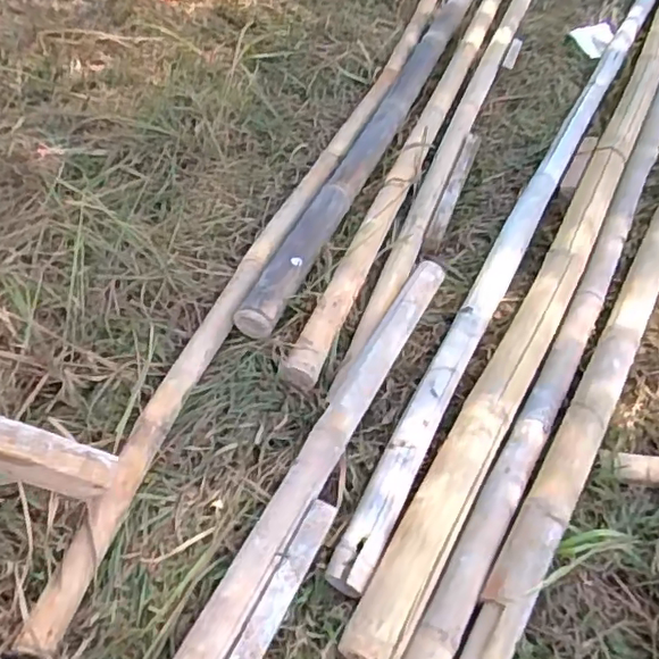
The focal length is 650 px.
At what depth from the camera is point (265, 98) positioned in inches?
66.37

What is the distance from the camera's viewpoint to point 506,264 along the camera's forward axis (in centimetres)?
144.1

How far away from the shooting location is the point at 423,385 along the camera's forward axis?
1.151 m

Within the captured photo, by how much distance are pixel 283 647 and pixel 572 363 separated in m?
0.742

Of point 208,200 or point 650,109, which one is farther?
point 650,109

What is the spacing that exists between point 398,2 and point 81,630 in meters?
2.023

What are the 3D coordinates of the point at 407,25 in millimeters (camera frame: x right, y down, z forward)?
(248, -969, 2062)

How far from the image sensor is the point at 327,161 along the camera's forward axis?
1580 mm

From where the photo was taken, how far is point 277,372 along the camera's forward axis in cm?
116.8

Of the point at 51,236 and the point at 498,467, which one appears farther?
the point at 51,236

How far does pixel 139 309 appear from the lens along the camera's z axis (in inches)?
48.65

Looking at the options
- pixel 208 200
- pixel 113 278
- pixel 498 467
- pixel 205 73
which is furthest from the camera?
pixel 205 73

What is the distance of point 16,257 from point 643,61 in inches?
75.54

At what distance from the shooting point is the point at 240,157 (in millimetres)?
1534

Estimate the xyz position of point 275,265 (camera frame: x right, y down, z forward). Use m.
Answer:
(-0.110, -0.131, 1.315)

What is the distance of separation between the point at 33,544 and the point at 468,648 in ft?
2.070

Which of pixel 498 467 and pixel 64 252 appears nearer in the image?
pixel 498 467

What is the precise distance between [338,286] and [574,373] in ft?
1.590

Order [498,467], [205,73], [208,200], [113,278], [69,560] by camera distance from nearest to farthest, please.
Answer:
[69,560], [498,467], [113,278], [208,200], [205,73]

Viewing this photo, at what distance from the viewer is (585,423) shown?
3.713ft

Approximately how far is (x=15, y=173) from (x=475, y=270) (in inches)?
41.35

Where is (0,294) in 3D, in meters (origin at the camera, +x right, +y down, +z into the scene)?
(-0.611, -0.064, 1.201)

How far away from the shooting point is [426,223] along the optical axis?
1.455 metres
